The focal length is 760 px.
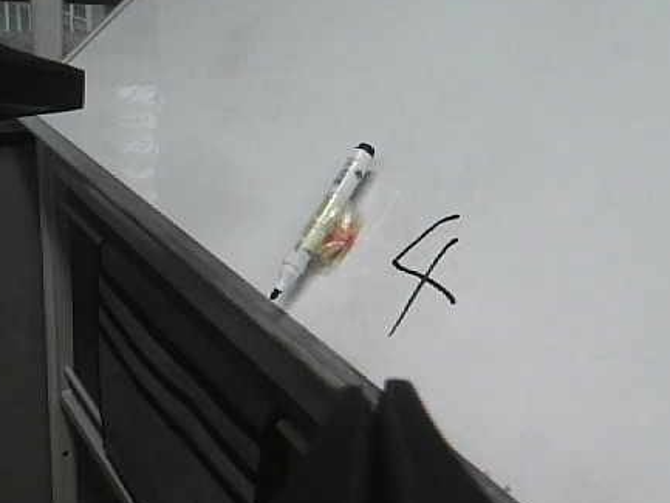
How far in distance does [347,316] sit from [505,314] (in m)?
0.107

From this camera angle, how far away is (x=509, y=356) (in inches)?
15.87

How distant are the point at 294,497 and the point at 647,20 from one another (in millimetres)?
480

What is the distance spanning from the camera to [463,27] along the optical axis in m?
0.582

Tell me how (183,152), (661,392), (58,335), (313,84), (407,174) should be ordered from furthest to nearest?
1. (58,335)
2. (183,152)
3. (313,84)
4. (407,174)
5. (661,392)

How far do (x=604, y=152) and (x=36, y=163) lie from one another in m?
0.868

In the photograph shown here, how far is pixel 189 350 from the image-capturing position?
0.736 meters

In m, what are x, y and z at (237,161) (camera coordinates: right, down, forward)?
(-0.083, -0.076, 0.648)

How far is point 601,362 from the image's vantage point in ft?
1.226

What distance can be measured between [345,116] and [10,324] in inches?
30.19

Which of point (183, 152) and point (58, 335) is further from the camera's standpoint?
point (58, 335)

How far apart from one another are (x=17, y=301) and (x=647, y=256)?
98.4cm

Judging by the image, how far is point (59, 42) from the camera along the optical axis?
963 mm

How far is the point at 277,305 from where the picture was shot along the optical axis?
52.1 cm

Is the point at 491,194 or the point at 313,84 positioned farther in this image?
the point at 313,84

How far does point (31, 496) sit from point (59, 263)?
432 millimetres

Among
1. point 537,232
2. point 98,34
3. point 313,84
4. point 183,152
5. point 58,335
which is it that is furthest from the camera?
point 58,335

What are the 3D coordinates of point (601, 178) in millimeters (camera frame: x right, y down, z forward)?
(156, -43, 435)

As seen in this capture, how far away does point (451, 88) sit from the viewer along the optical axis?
1.810ft

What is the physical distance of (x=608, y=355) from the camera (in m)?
0.374

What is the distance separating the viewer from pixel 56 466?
1285 mm

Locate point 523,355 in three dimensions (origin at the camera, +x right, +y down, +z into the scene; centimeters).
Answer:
(10.0, 5.5, 39.9)

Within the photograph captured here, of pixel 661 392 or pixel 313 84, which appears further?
pixel 313 84
